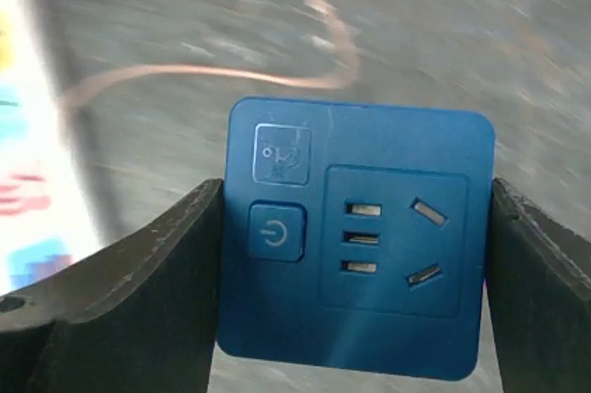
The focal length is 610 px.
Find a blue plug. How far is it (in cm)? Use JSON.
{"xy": [358, 180], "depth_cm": 13.1}
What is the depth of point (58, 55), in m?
0.351
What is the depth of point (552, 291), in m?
0.092
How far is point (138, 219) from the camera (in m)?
0.336
